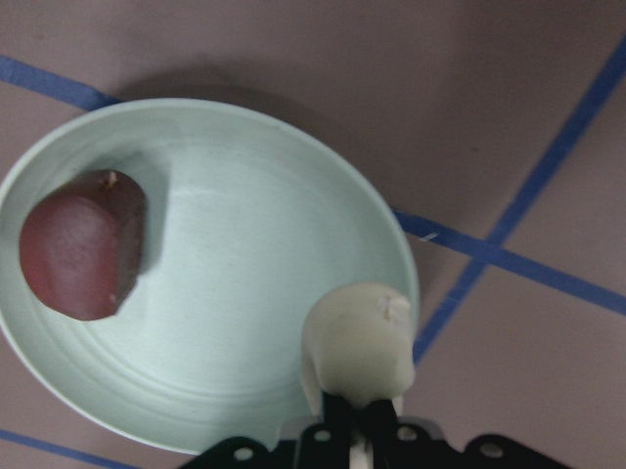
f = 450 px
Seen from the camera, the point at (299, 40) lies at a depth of 17.7 centimetres.
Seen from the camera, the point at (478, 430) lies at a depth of 27.8 centimetres.
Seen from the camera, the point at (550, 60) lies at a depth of 17.7 centimetres.
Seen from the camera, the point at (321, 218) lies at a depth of 21.0 centimetres.
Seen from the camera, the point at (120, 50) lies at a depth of 18.1 centimetres.
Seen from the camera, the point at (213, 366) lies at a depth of 25.6 centimetres.
